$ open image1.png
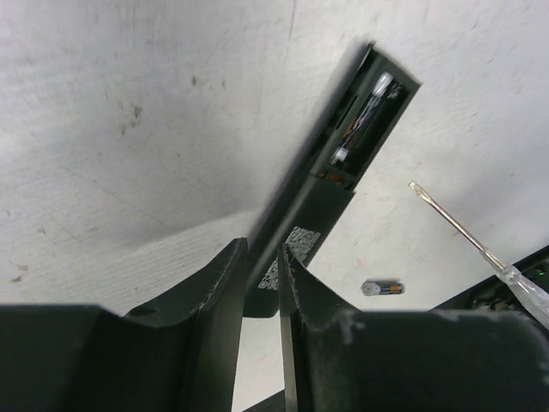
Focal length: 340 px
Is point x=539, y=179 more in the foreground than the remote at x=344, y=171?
Nope.
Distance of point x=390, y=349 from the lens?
1.2 inches.
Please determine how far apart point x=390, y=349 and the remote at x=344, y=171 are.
5.5 inches.
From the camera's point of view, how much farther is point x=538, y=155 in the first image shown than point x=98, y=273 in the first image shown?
4.6 inches.
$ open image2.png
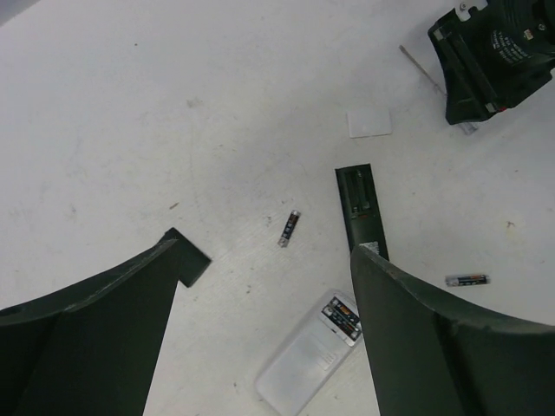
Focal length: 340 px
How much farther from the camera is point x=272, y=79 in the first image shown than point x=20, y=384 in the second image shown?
3.0 inches.
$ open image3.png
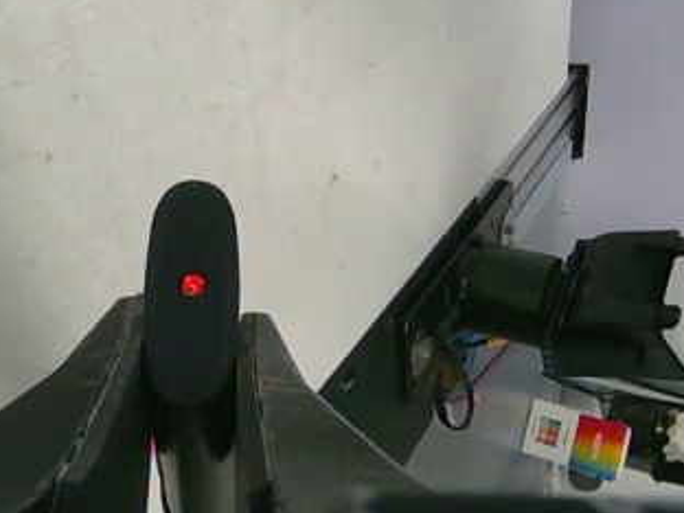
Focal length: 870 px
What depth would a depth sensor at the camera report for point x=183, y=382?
4.7 inches.
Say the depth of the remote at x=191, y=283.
5.0 inches.
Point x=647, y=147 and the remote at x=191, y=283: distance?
30.3 inches.
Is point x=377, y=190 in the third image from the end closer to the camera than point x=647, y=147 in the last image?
Yep.
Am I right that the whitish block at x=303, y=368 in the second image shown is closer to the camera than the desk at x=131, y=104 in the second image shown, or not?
Yep.
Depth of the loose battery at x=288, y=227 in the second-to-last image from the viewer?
14.8 inches.
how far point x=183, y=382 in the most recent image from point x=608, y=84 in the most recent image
29.8 inches.
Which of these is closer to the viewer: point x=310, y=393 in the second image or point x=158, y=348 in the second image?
Point x=158, y=348 in the second image.
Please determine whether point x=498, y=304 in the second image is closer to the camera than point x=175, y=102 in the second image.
Yep.
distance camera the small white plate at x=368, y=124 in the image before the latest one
15.5 inches.
